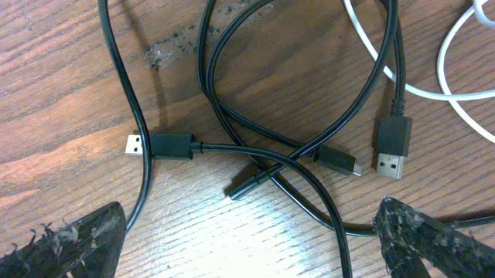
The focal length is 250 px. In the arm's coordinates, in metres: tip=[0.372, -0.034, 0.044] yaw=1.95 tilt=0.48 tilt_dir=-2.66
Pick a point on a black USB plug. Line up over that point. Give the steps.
Black USB plug: pixel (396, 124)
Going straight down, the gripper lands at: (249, 201)
Gap right in the picture ≈ 0.078 m
Gap up in the picture ≈ 0.044 m
Picture right, in the arm's axes = (cos(yaw), sin(yaw)) = (cos(1.95), sin(1.95)) = (-0.370, 0.929)
Picture up, in the arm's axes = (-sin(yaw), cos(yaw)) = (-0.929, -0.370)
Move = gap right * picture right + gap up * picture up = 0.078 * (-0.370, 0.929) + 0.044 * (-0.929, -0.370) = (-0.070, 0.056) m
Goal = tip + move = (0.372, -0.034) + (-0.070, 0.056) = (0.302, 0.022) m
Length of the move = sqrt((-0.070)^2 + 0.056^2) = 0.090 m
Already lined up (within 0.02 m)? 0.090 >= 0.02, so no
